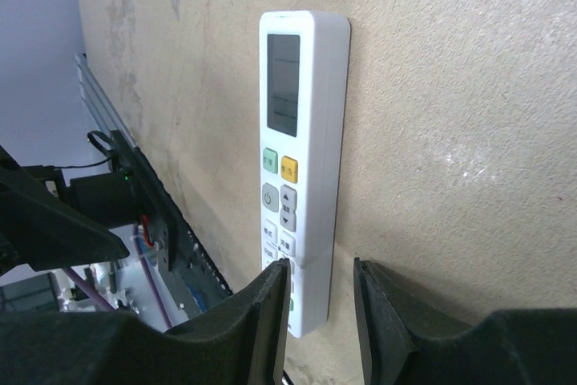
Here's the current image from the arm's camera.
The approach-axis offset between the TCP and the white remote control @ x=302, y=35 is 4.2 cm.
The horizontal offset in the image from the tool tip to the white remote control is 0.7 cm left.
